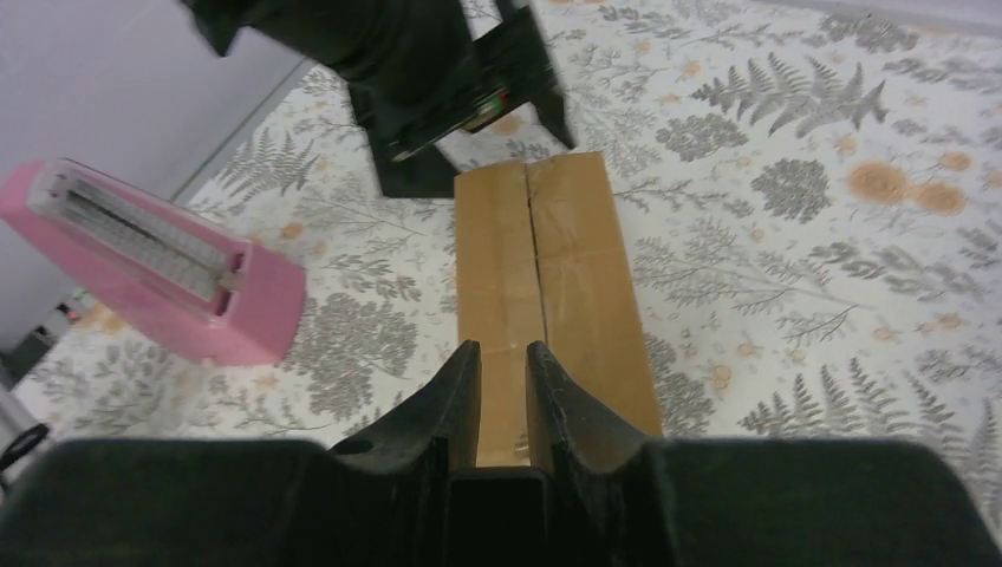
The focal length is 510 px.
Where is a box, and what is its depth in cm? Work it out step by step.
Position in the image: (544, 282)
Edge pixels: (458, 321), (634, 296)
Apparent span = √((634 - 458)² + (321 - 296)²) = 178 px
Physical span ≈ 9.4 cm
Depth = focal length · physical span / apparent span = 510 · 9.4 / 178 = 26.9 cm
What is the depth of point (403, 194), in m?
0.334
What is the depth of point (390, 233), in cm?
47.4
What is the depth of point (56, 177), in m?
0.296
